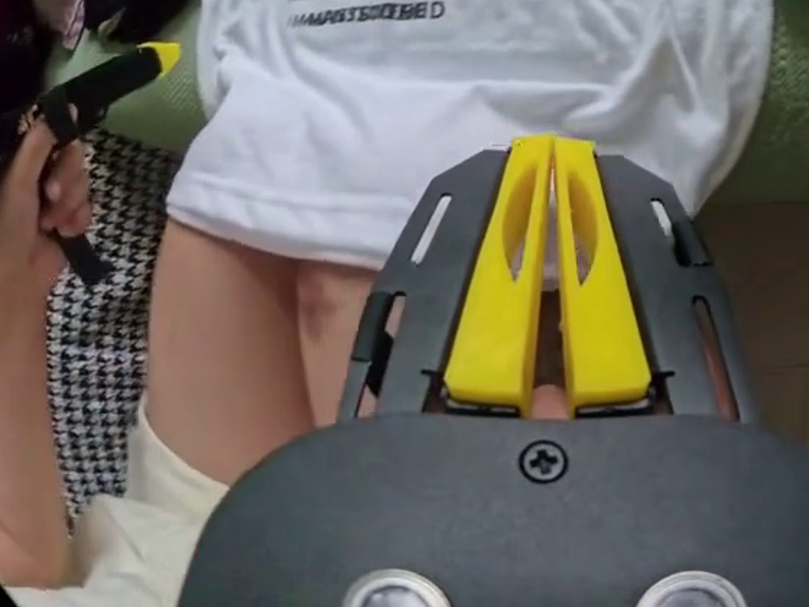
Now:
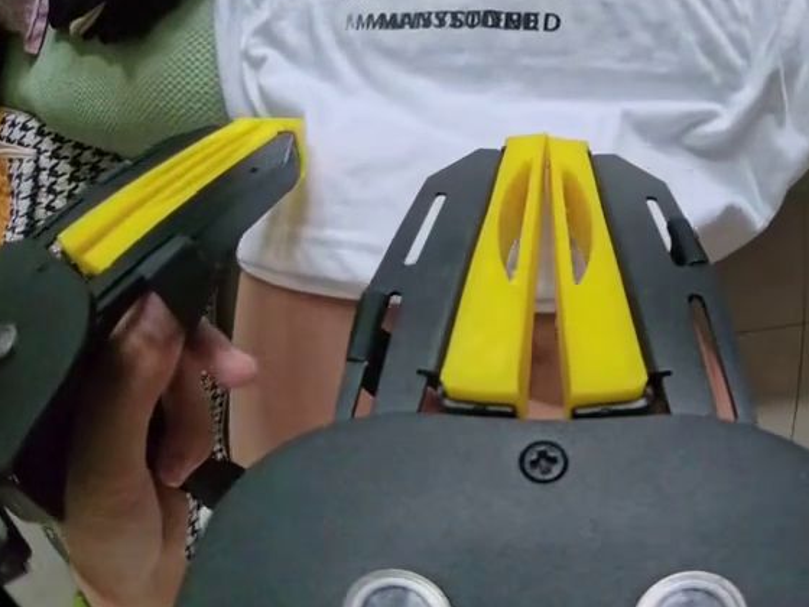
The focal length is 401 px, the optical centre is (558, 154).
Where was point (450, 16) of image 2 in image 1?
[358, 11]
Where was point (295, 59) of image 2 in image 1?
[249, 53]
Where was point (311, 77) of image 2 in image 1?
[257, 66]
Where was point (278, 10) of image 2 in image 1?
[244, 14]
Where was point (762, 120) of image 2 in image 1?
[660, 101]
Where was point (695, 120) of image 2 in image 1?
[573, 101]
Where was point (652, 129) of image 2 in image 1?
[512, 106]
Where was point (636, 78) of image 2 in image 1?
[511, 58]
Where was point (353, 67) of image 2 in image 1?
[285, 56]
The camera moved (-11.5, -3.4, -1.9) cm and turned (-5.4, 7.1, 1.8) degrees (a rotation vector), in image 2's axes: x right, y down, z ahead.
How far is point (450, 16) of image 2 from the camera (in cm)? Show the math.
Match in image 1: (358, 11)
Lens distortion: too large to triangulate
Depth by eye ≈ 26.3 cm
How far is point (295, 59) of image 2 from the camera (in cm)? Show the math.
Match in image 1: (249, 53)
Lens distortion: too large to triangulate
Depth by eye ≈ 26.7 cm
